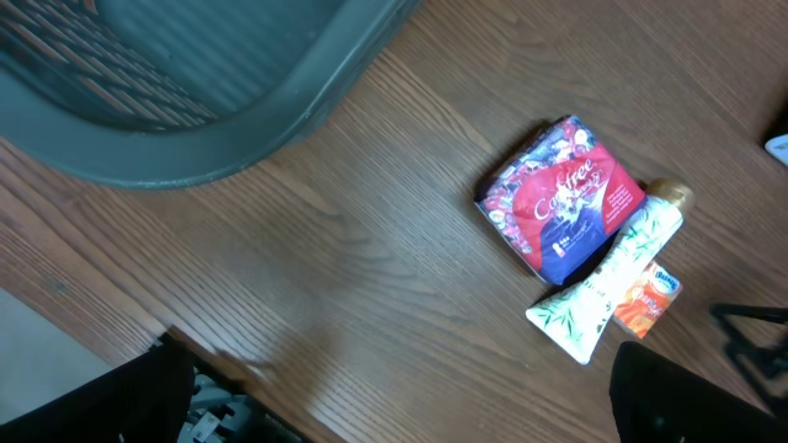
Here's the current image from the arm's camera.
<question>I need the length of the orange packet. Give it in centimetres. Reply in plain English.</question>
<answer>About 7.5 cm.</answer>
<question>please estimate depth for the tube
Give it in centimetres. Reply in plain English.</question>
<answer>Its depth is about 40.2 cm.</answer>
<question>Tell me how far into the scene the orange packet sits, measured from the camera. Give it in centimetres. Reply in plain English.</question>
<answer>Estimated at 42.4 cm.</answer>
